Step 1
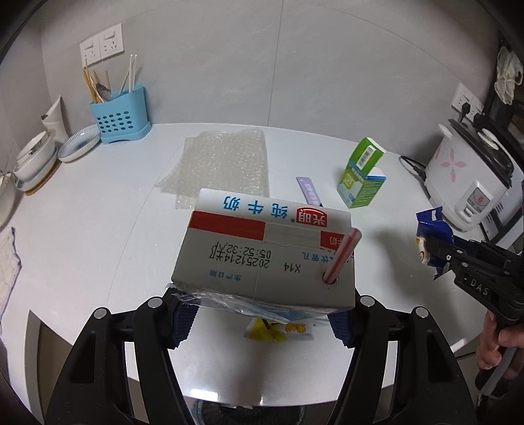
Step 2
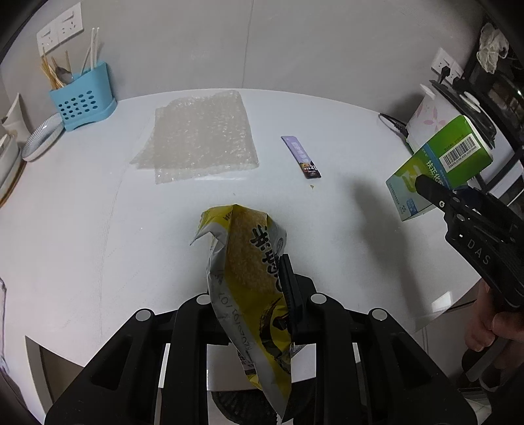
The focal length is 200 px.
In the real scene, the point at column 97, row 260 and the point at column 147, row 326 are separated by eight inches, point to point.
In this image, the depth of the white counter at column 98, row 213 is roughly nine inches.
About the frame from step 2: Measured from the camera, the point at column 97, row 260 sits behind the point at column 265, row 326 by five inches.
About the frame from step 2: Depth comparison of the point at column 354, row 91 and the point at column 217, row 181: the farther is the point at column 354, row 91.
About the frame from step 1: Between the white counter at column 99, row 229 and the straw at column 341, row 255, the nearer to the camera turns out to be the straw.
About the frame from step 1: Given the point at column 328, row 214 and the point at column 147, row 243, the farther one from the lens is the point at column 147, row 243.
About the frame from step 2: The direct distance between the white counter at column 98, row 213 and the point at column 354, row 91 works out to twenty-four inches.
